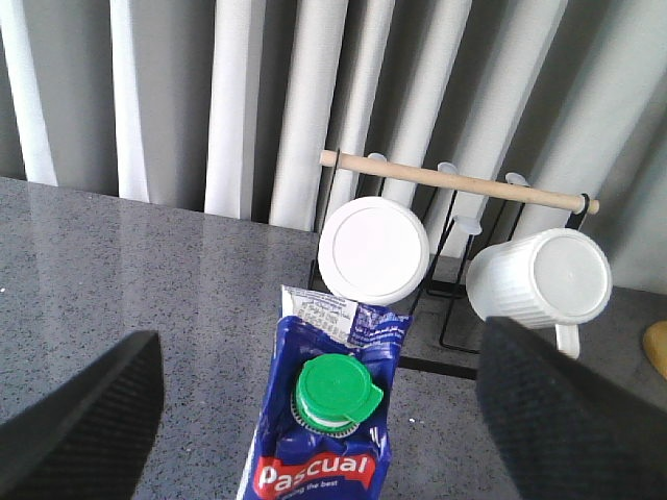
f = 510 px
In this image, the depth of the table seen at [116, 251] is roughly 557 mm.
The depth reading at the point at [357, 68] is 498 mm.
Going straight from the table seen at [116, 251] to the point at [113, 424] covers 516 mm.
